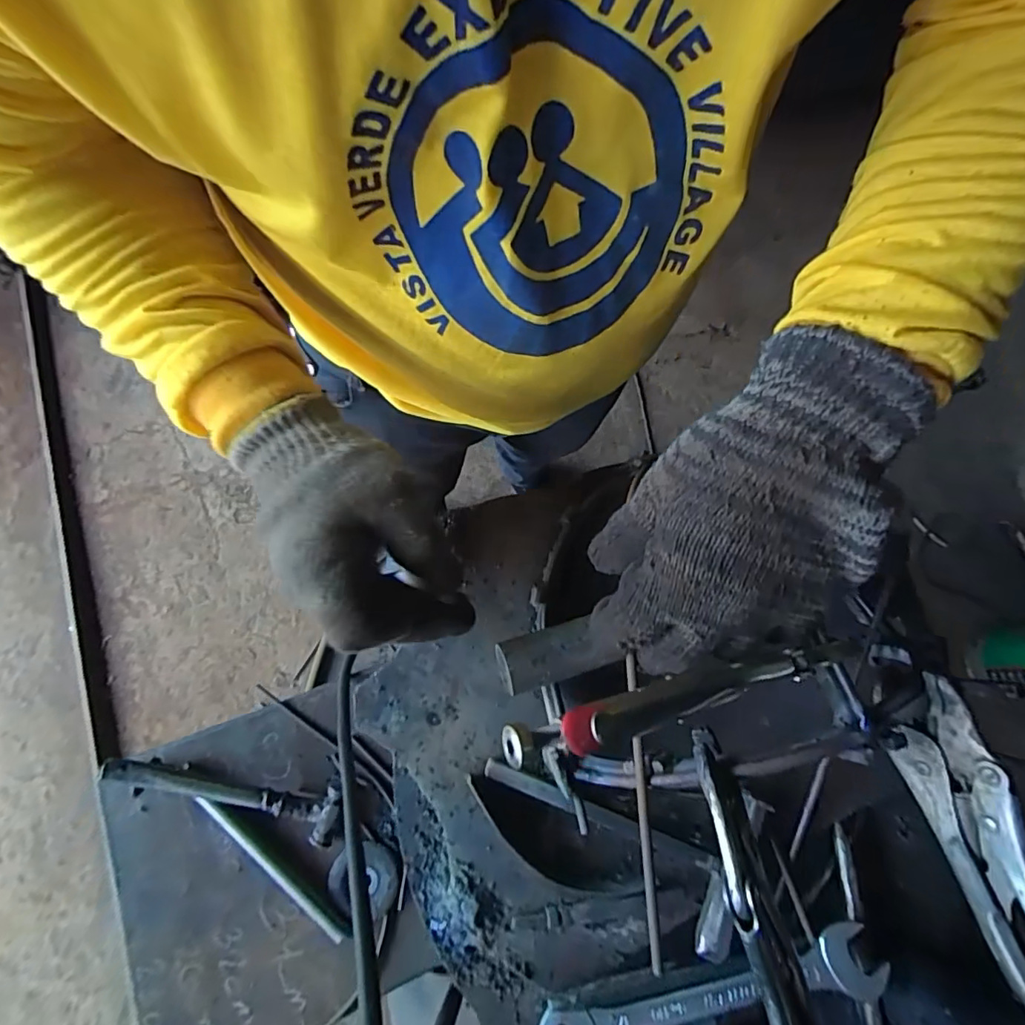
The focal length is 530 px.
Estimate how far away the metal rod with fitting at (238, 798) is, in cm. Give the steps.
Edge pixels: (100, 778), (341, 805)
Physical size ≈ 25.7 cm
Apparent size = sqrt((341 - 100)^2 + (805 - 778)^2) = 243 px
Depth = focal length * physical size / apparent size = 530 * 25.7 / 243 = 56.1 cm
